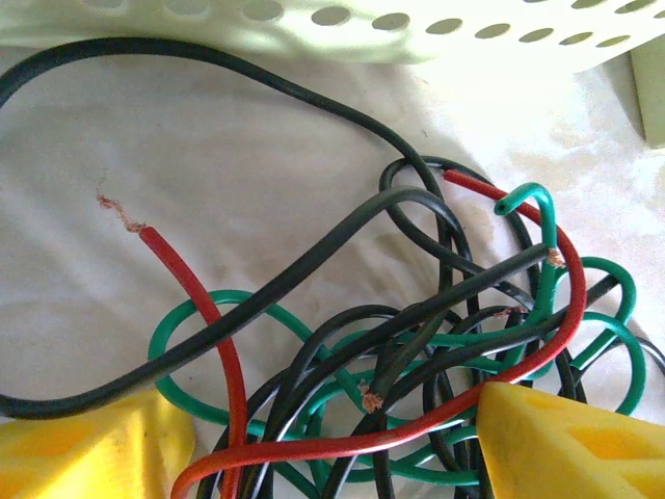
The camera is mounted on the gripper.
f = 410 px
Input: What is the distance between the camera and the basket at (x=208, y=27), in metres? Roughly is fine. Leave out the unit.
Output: 0.08
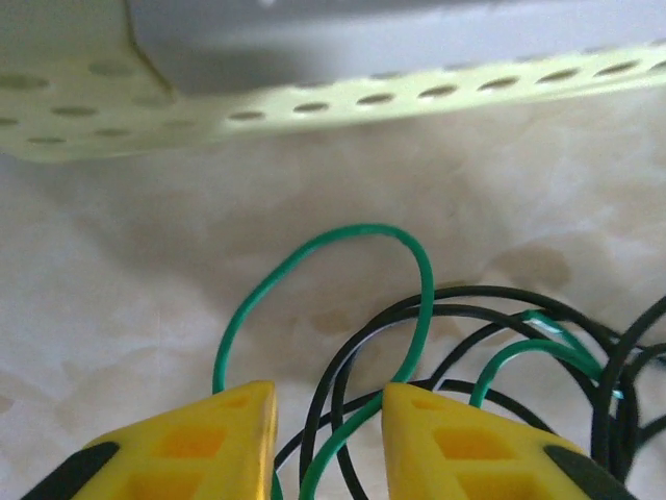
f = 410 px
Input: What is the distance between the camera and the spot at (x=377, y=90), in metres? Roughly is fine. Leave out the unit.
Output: 0.09
